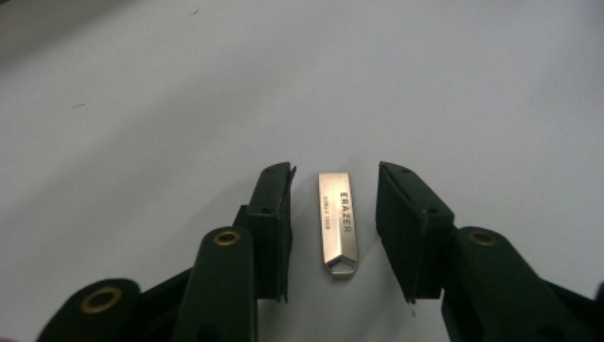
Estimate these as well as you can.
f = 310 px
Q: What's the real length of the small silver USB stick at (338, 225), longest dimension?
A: The span of the small silver USB stick at (338, 225) along its longest direction is 3.8 centimetres.
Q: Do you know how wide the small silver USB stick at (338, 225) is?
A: The true width of the small silver USB stick at (338, 225) is 1.2 centimetres.
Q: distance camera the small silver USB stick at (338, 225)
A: The depth of the small silver USB stick at (338, 225) is 11.0 centimetres.
